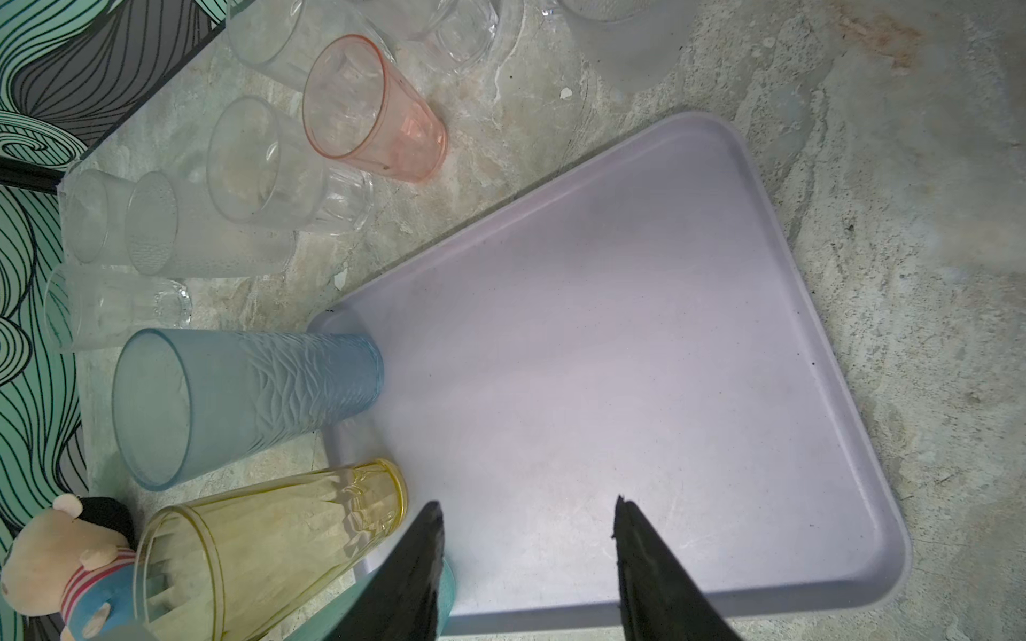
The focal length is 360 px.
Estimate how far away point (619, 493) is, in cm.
23.8
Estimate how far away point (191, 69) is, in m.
0.43
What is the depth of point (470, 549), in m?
0.28
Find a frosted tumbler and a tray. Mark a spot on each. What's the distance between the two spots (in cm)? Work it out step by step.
Frosted tumbler: pixel (215, 395), depth ≈ 18.9 cm
Tray: pixel (604, 343), depth ≈ 24.2 cm
Gap across the image ≈ 21.7 cm
Depth gap = 24.2 - 18.9 = 5.3 cm
Distance = √(gap across the image² + depth gap²) = √(21.7² + 5.3²) = 22.3 cm
